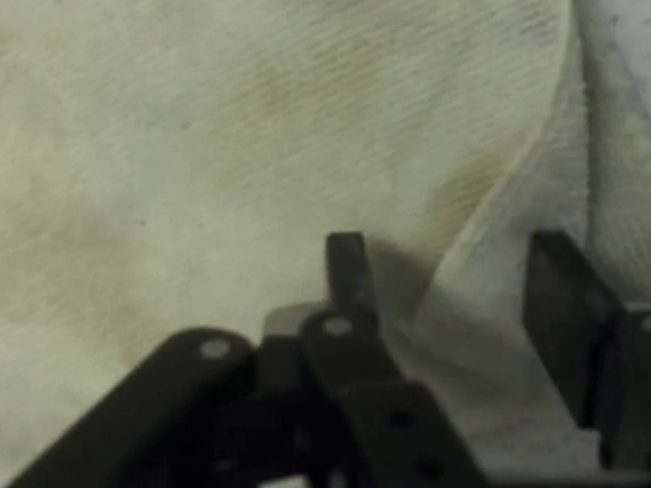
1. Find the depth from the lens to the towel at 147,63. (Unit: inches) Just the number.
7.0
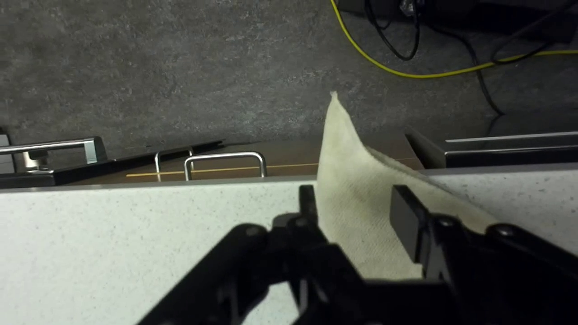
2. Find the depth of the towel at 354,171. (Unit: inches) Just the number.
8.9
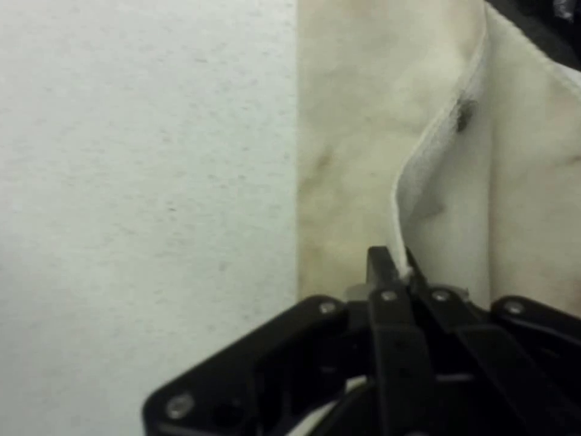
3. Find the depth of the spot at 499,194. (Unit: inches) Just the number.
8.2
